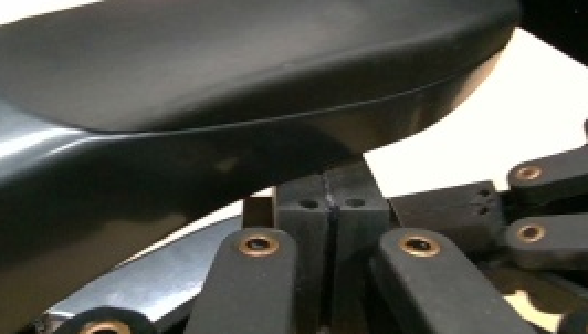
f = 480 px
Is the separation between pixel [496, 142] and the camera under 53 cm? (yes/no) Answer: yes
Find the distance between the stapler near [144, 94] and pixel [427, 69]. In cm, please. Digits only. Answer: 4.5
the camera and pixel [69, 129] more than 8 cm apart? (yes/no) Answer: no
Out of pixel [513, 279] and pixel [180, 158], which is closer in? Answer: pixel [180, 158]
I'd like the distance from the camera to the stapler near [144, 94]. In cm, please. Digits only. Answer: 5.8
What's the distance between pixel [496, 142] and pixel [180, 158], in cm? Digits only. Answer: 20.9
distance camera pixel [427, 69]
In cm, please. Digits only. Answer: 7.8
